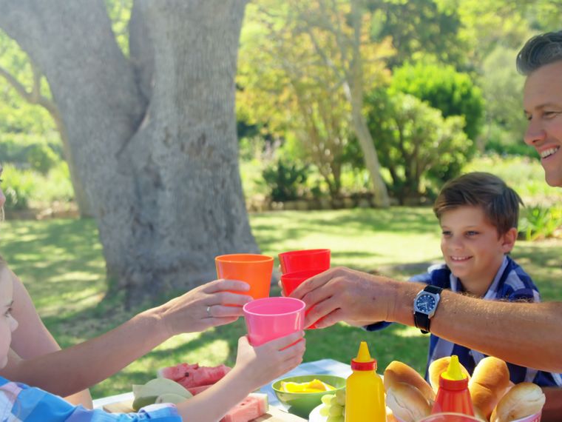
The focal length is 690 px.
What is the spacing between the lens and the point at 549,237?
11.7 m

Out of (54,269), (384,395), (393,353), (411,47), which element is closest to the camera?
(384,395)

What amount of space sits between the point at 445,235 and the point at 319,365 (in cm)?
89

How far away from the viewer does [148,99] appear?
8.04 metres

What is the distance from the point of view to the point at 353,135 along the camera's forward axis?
18001mm

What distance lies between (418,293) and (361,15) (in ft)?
53.8

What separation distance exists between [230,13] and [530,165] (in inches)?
703

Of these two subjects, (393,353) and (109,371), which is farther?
(393,353)

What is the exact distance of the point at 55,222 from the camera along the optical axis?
16.7 meters

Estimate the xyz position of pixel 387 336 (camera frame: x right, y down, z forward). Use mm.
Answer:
(1034, 1221, 6702)

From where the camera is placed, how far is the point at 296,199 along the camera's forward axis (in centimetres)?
1776

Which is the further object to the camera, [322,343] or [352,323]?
[322,343]

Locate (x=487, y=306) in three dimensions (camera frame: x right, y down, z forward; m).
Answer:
(0.61, 0.28, 2.03)

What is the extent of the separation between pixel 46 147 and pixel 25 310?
2293 cm

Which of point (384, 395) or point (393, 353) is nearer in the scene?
point (384, 395)

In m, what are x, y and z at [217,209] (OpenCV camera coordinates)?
(-0.72, -0.01, 7.86)

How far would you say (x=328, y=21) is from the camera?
58.0 ft

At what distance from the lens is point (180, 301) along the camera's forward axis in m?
2.36

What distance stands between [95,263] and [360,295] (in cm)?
963

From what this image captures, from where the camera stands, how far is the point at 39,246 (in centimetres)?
1324

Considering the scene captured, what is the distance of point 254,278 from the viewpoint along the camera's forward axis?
2138 millimetres

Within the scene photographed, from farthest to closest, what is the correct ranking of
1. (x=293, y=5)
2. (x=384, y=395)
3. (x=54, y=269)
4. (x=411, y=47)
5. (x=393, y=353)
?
(x=411, y=47) > (x=293, y=5) > (x=54, y=269) > (x=393, y=353) > (x=384, y=395)

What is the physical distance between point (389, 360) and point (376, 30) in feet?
96.8
